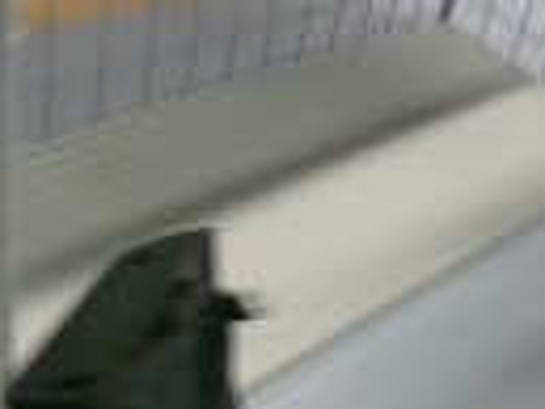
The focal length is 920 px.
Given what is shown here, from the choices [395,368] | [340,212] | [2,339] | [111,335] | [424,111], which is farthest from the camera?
[424,111]

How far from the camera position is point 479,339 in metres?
0.382

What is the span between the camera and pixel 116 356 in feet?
0.251

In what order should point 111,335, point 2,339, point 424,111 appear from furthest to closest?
point 424,111 → point 2,339 → point 111,335

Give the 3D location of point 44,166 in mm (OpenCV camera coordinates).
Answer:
(-93, -15, 398)

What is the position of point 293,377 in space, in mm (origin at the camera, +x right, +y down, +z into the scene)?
(9, 66, 349)

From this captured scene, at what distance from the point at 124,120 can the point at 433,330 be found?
17.1cm

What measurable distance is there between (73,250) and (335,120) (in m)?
0.161

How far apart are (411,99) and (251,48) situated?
9.3 centimetres

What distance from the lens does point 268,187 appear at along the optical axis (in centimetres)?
41.3

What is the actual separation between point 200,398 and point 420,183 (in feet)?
1.191

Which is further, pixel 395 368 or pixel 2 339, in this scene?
pixel 395 368

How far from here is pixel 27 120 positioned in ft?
1.413

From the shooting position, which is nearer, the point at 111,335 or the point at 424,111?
the point at 111,335

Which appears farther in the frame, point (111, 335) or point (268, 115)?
point (268, 115)

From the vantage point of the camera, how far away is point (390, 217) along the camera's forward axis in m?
0.414

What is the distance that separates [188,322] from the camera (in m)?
0.084

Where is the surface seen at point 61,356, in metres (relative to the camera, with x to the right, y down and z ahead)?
(-0.017, 0.013, 0.078)

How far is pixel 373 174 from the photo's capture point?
43.6cm

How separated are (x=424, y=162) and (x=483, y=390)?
13.4cm

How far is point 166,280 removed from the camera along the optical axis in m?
0.092

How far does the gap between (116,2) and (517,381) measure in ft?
1.017

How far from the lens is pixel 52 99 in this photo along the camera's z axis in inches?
17.53
